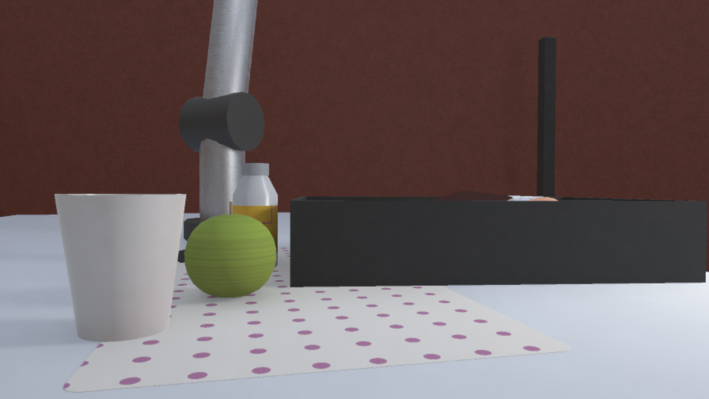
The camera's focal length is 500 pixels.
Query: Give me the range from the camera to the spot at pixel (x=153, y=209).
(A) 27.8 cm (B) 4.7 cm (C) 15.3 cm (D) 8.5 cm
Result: (A) 27.8 cm
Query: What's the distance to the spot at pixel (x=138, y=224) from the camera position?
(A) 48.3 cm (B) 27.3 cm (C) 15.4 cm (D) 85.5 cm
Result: (B) 27.3 cm
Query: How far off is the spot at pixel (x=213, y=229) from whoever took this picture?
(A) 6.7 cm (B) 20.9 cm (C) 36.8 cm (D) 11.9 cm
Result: (C) 36.8 cm
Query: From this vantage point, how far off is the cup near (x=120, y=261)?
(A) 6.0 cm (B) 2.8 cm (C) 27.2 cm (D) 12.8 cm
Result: (C) 27.2 cm
